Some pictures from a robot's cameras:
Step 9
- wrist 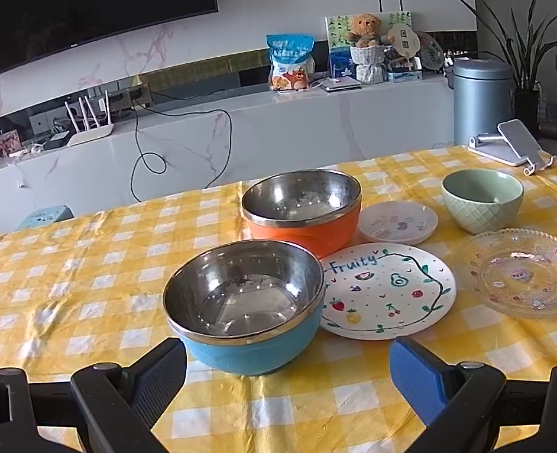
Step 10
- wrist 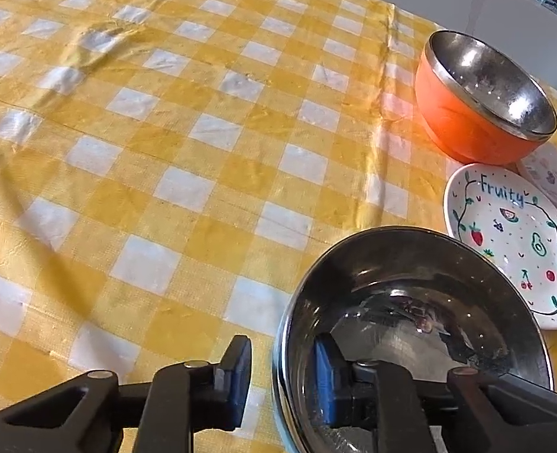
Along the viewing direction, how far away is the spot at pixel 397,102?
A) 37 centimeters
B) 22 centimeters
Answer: A
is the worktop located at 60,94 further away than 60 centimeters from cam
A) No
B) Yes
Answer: A
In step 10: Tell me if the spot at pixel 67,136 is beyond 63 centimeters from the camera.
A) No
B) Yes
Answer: A
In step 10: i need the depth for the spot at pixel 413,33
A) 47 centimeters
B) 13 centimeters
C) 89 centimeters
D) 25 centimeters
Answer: A
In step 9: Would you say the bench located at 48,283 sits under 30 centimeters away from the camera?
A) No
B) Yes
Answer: A
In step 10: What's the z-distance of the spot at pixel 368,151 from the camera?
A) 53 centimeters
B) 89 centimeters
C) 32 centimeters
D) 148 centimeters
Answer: C
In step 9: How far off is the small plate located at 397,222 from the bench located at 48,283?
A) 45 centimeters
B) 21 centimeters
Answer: A
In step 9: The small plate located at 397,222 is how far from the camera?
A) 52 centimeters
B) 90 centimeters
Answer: A
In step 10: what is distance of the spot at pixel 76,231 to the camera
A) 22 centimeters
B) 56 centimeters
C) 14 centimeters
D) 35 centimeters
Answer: A
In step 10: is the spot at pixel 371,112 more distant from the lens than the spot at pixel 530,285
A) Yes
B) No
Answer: A
